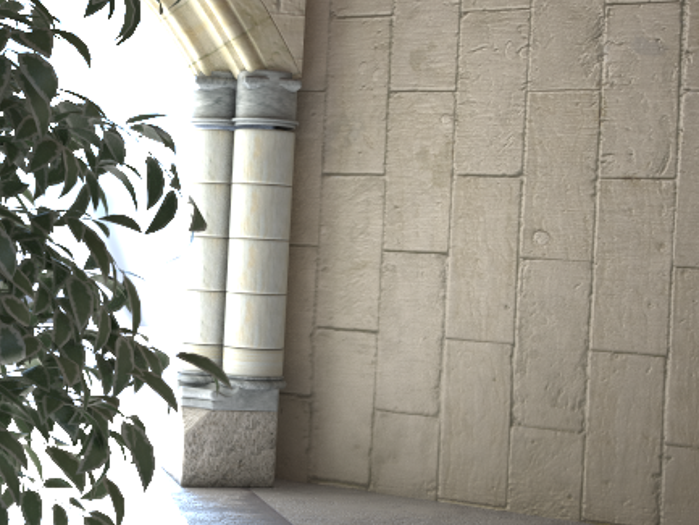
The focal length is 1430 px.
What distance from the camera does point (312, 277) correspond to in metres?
6.29

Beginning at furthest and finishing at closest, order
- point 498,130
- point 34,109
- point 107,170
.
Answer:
1. point 498,130
2. point 107,170
3. point 34,109

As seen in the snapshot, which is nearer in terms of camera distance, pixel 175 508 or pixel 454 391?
pixel 175 508

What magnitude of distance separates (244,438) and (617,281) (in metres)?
1.67

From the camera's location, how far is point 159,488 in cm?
587

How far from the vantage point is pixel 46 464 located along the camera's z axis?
634cm

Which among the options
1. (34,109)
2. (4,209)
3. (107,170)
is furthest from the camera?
(107,170)

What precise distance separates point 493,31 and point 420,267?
1.01m

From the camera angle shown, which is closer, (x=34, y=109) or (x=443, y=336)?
(x=34, y=109)

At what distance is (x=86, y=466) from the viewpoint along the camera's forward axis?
1489 millimetres

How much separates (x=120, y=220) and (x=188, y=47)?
4.73 m

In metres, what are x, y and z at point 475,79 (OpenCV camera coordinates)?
(0.52, -0.75, 5.95)

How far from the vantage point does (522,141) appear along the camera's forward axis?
584cm

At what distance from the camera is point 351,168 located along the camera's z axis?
6.21 m

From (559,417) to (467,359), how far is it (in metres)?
0.46

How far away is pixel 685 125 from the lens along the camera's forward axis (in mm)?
5531

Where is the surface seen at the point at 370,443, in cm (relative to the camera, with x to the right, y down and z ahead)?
(9, 78, 613)

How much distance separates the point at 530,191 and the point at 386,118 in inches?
28.7

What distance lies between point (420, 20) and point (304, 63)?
58 centimetres

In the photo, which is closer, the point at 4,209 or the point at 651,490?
the point at 4,209

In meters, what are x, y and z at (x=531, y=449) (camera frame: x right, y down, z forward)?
(0.73, 0.75, 5.78)

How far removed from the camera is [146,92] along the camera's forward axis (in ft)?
25.5

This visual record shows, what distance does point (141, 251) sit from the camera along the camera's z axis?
778 cm
